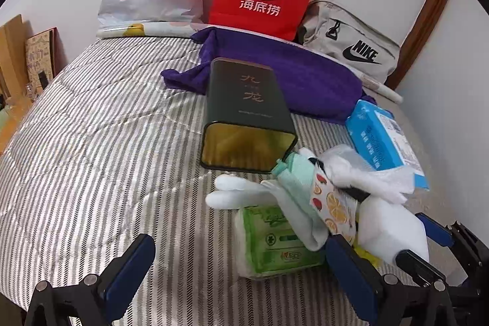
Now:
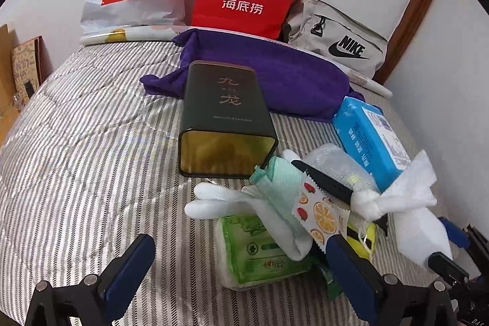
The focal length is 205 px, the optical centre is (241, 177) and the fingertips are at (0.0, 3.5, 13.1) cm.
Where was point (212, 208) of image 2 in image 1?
[233, 198]
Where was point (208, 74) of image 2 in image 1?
[231, 71]
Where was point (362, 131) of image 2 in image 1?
[374, 134]
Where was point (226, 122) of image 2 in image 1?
[250, 117]
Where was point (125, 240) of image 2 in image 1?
[143, 227]
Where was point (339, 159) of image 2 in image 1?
[352, 160]
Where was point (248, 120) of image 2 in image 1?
[271, 116]
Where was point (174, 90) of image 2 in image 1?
[193, 86]
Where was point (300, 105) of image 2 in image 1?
[313, 106]
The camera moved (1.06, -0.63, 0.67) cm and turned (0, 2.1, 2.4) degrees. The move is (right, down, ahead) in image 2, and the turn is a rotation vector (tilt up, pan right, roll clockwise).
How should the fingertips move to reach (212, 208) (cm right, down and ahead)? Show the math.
Match in image 1: (233, 198)
Lens distortion: too large to triangulate
Estimated depth ≈ 14.5 cm
Right of the camera = (x - centre x) · depth / focal length = (212 - 241) · 14.5 / 205 = -2.1 cm
Down from the camera = (y - centre y) · depth / focal length = (208 - 177) · 14.5 / 205 = 2.2 cm
Offset = (right, down, depth) - fingertips = (-2.1, 2.2, 14.5) - (0.0, 3.5, 13.1) = (-2.1, -1.3, 1.4) cm
Would the fingertips close on that exact spot? no
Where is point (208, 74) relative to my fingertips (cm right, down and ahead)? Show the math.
Match in image 1: (231, 71)
Lens distortion: too large to triangulate
Estimated depth ≈ 18.7 cm
Right of the camera ≈ -3.3 cm
Down from the camera ≈ -10.4 cm
Offset = (right, down, depth) - fingertips = (-3.3, -10.4, 18.7) - (0.0, 3.5, 13.1) = (-3.3, -13.9, 5.6) cm
Would the fingertips close on that exact spot? no
